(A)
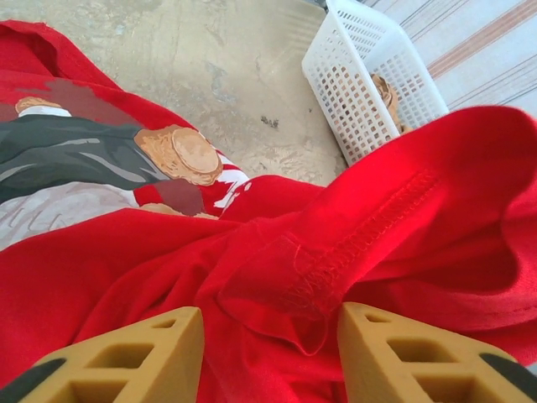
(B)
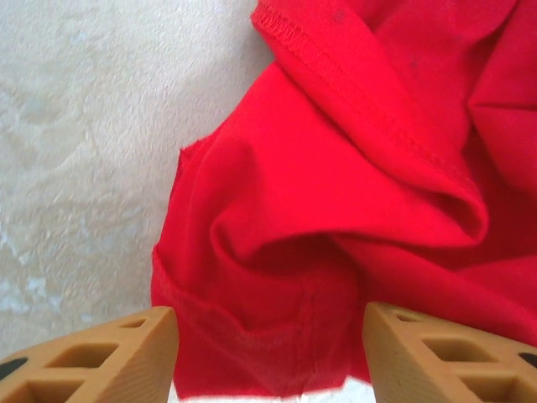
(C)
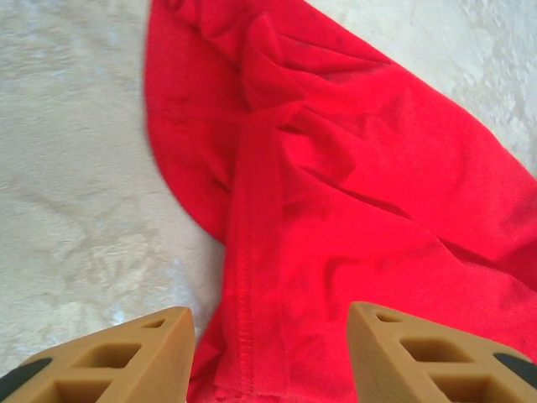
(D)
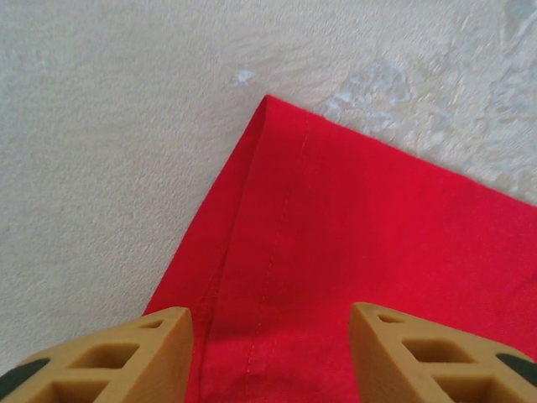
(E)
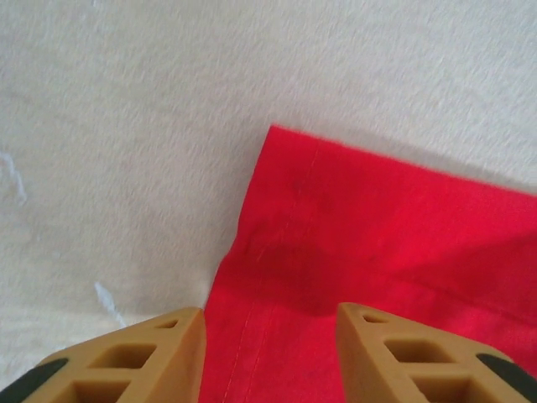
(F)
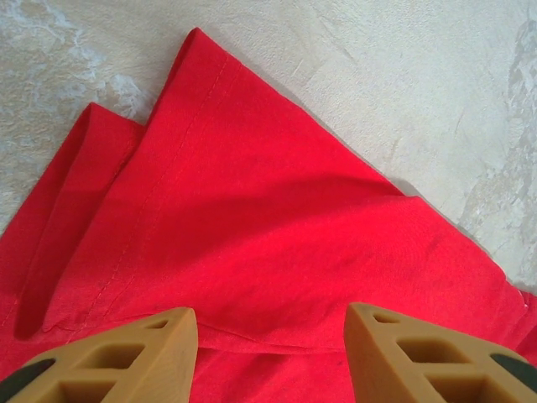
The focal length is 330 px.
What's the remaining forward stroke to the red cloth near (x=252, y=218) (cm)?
approximately 7 cm

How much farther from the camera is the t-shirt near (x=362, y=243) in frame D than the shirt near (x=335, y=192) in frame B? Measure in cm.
3 cm

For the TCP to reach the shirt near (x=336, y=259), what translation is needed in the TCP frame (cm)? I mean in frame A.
2 cm right; 1 cm up; 1 cm forward

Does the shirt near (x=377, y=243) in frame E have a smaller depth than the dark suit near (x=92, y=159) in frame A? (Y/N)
Y

